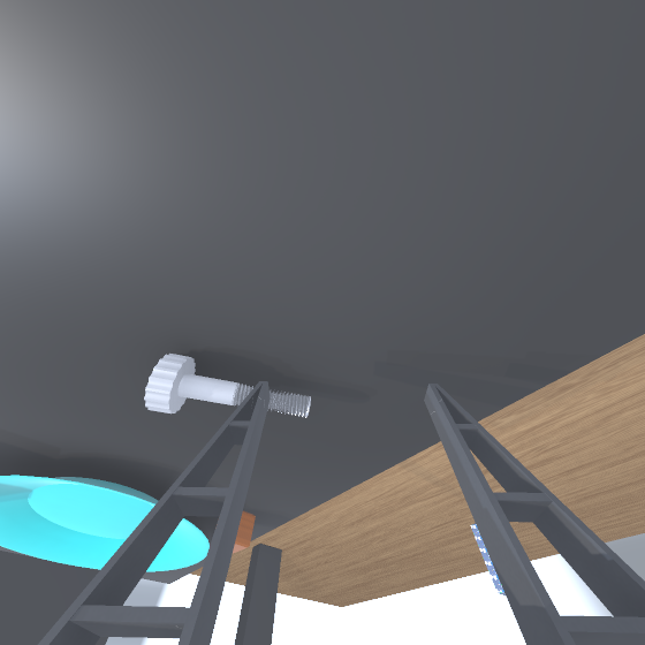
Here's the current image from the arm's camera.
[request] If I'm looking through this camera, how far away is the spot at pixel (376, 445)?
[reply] 18.1 centimeters
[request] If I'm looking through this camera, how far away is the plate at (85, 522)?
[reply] 25.2 centimeters
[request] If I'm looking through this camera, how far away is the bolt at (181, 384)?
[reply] 12.4 centimeters
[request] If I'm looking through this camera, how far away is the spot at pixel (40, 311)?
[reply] 12.4 centimeters
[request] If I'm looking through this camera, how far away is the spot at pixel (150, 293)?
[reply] 11.7 centimeters
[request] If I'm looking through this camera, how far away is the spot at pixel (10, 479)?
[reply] 18.2 centimeters
